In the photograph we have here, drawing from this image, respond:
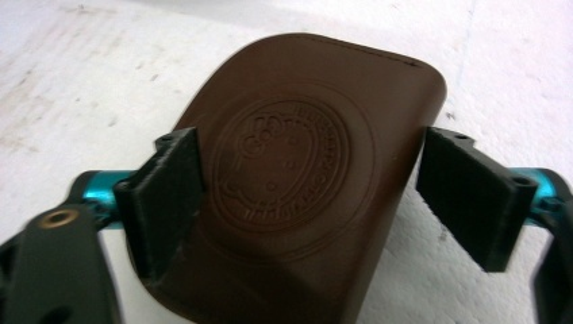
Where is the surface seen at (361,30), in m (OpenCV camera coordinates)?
(0.039, -0.069, 0.153)

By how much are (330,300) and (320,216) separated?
0.02 metres

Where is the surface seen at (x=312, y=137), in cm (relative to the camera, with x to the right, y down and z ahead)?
(0.9, -0.8, 9.7)

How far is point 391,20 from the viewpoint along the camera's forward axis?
0.502 feet

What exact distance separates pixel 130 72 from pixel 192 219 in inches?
4.59

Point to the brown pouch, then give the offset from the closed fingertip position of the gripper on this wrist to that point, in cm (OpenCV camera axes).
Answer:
(304,155), offset (-0.3, -0.8, -1.7)

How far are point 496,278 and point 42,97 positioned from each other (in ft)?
0.76

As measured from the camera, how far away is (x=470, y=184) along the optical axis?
7.4 cm

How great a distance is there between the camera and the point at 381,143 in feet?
0.29

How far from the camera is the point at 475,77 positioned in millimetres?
130

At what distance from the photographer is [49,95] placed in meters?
0.17

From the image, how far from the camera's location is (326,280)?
3.15 inches

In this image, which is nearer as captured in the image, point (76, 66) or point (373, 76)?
point (373, 76)

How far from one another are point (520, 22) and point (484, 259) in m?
0.13

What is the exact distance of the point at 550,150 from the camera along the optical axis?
0.362ft

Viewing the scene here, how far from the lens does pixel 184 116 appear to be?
12.1cm

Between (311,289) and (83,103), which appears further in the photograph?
(83,103)

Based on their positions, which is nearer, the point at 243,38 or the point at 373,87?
the point at 373,87
